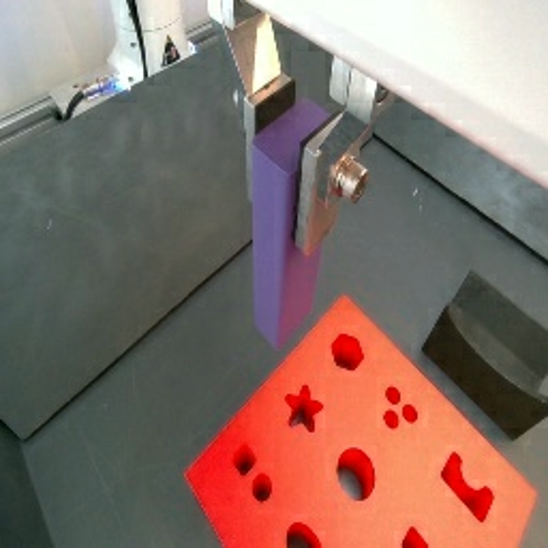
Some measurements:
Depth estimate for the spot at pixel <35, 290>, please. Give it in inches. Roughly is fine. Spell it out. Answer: Fourteen inches
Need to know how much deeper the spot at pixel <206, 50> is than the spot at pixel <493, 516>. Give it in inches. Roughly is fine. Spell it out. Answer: Six inches
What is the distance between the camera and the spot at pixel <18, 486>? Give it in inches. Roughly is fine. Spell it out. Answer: Thirteen inches
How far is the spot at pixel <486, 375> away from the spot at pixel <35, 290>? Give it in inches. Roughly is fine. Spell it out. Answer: Nineteen inches
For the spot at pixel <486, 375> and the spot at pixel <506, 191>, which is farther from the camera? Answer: The spot at pixel <506, 191>
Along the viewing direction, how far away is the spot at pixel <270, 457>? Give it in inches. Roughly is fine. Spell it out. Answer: Twelve inches
